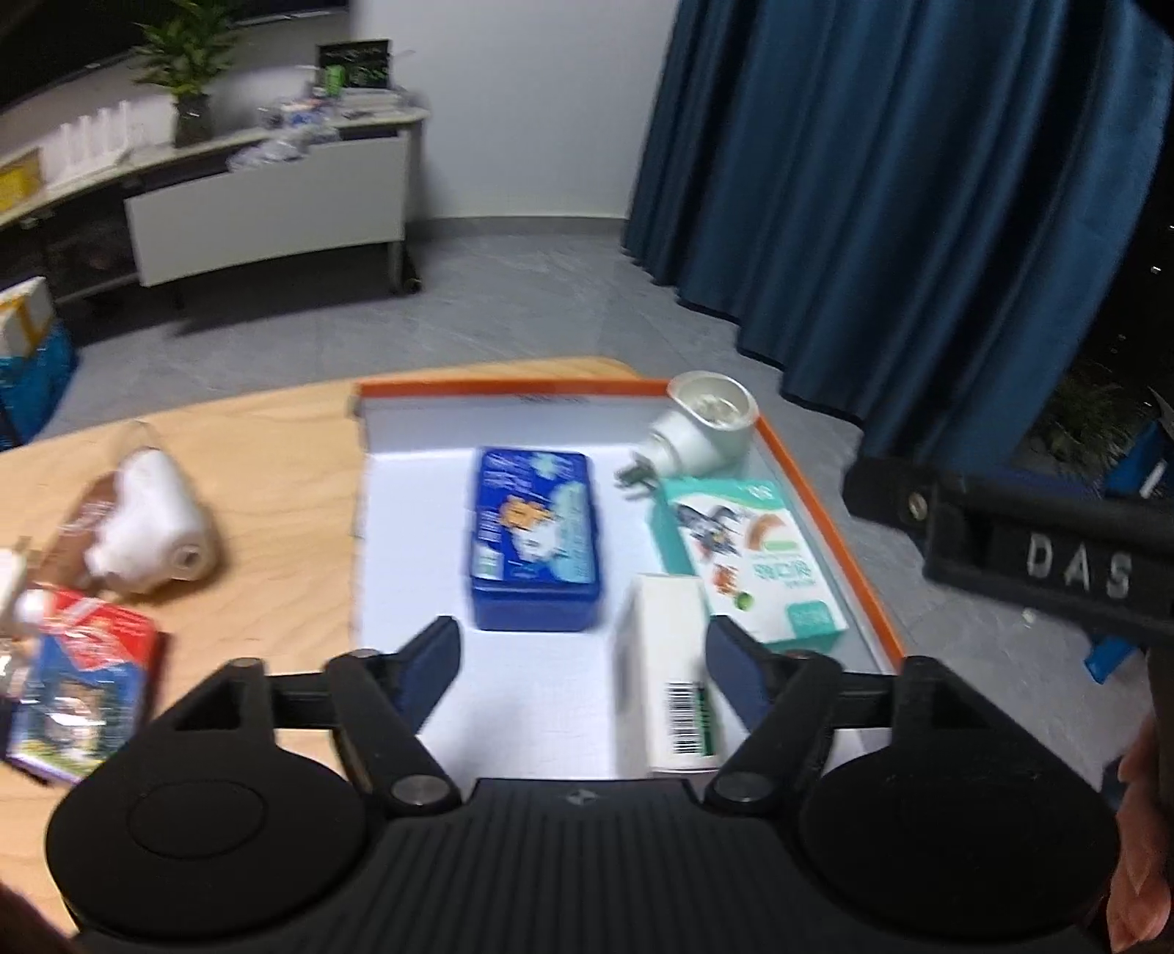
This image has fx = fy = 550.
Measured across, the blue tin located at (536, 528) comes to 2.2 in.
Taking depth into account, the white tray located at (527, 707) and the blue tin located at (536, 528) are 3.1 in apart.
